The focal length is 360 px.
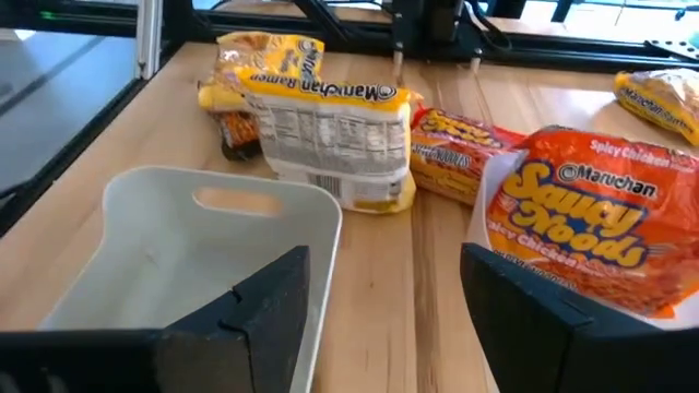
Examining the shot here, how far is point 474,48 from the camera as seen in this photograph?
48.4cm

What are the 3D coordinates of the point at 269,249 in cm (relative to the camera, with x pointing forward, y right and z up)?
(25.1, -6.1, -3.7)

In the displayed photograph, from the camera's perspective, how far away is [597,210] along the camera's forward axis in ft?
0.65

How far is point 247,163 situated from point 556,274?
0.27m

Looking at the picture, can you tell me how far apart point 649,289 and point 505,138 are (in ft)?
0.54

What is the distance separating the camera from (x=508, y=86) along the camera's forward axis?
46.2cm

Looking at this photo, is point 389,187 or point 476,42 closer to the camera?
point 389,187

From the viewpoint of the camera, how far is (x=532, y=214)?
0.22m

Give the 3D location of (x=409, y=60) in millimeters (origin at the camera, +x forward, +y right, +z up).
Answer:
(501, 75, 193)

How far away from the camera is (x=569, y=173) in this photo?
19.5 cm

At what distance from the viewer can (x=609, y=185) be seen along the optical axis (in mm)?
191

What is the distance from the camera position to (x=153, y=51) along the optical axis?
0.44 metres

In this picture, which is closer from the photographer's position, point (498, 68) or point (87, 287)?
point (87, 287)

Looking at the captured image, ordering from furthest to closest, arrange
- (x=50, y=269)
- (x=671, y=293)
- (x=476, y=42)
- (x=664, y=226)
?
(x=476, y=42) > (x=50, y=269) > (x=671, y=293) > (x=664, y=226)

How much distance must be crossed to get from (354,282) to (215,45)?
16.77 inches

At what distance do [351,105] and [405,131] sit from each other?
0.139ft

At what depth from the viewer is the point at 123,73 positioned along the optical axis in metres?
0.49

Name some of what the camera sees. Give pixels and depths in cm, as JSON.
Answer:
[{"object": "noodle packets", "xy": [340, 130], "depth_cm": 24.8}]
